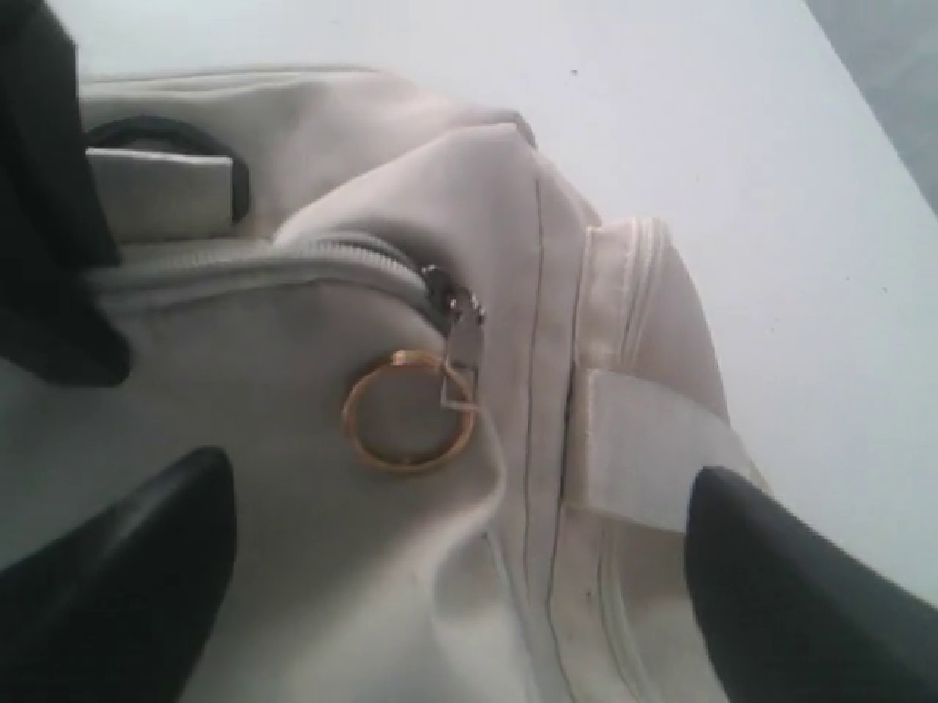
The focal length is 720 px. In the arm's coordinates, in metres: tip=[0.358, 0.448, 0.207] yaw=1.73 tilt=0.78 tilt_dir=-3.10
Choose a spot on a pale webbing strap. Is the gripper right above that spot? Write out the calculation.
Pale webbing strap: at (642, 440)
Going straight down, the gripper lands at: (398, 588)
Gap right in the picture ~ 0.057 m
Gap up in the picture ~ 0.030 m
Picture right, in the arm's axes = (cos(yaw), sin(yaw)) = (cos(1.73), sin(1.73)) = (-0.159, 0.987)
Picture up, in the arm's axes = (-sin(yaw), cos(yaw)) = (-0.987, -0.159)
Move = gap right * picture right + gap up * picture up = 0.057 * (-0.159, 0.987) + 0.030 * (-0.987, -0.159) = (-0.039, 0.051) m
New position = tip + move = (0.358, 0.448) + (-0.039, 0.051) = (0.319, 0.499) m
Distance to move = sqrt((-0.039)**2 + 0.051**2) = 0.064 m
Lined up (within 0.02 m)? 0.064 >= 0.02, so no
